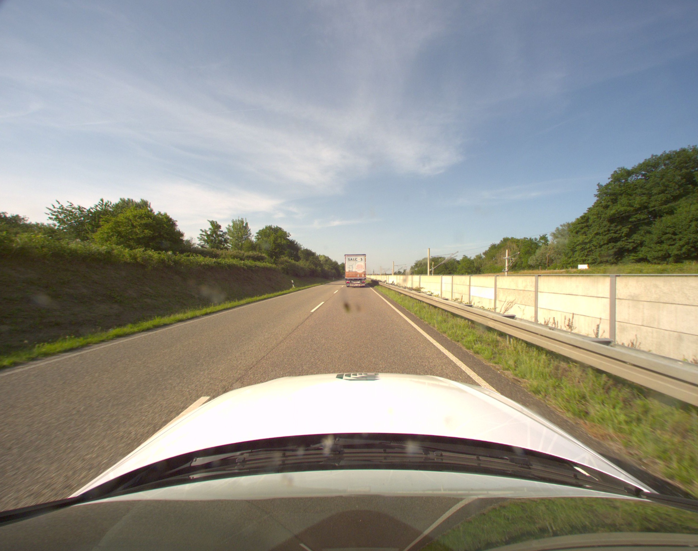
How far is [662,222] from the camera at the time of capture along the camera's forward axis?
1635 inches

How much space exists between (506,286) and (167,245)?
3384 centimetres

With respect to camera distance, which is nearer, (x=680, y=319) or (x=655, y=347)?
(x=680, y=319)

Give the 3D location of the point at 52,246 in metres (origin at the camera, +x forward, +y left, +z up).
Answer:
(10.68, 12.31, 1.13)

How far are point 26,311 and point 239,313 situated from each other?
566 centimetres

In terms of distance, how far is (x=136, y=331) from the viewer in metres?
7.11

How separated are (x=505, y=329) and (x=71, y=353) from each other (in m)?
8.57

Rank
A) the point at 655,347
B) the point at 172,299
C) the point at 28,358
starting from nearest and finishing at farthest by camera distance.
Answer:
the point at 28,358 → the point at 655,347 → the point at 172,299

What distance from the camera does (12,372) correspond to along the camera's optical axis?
4.17 m

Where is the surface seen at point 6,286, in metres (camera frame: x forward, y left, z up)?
(7.80, 10.37, -0.37)

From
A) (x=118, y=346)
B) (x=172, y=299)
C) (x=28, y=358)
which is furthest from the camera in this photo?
(x=172, y=299)

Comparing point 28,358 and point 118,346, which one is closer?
point 28,358

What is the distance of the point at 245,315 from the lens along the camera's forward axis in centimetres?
989

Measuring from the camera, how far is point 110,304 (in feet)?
32.4

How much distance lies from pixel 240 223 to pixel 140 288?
204 feet

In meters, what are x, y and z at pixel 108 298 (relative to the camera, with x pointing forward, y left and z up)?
(10.12, 9.50, -0.95)

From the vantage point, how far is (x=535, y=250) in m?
78.0

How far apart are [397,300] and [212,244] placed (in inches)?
1988

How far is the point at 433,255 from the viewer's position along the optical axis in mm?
42496

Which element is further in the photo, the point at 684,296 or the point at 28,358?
the point at 684,296

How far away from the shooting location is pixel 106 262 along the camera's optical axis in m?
12.3

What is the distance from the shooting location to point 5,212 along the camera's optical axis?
54.2 m

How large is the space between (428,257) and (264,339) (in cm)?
3963
